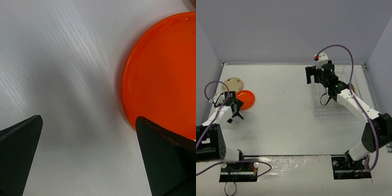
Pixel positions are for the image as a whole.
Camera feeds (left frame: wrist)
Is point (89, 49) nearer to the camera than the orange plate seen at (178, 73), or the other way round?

Point (89, 49).

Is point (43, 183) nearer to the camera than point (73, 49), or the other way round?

Point (73, 49).

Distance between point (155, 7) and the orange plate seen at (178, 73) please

Roughly 7.7 cm.

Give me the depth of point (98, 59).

Roughly 16.8 cm.

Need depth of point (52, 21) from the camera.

Roughly 15.1 cm.

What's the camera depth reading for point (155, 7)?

Roughly 16.9 cm.

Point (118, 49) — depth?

Roughly 17.1 cm.

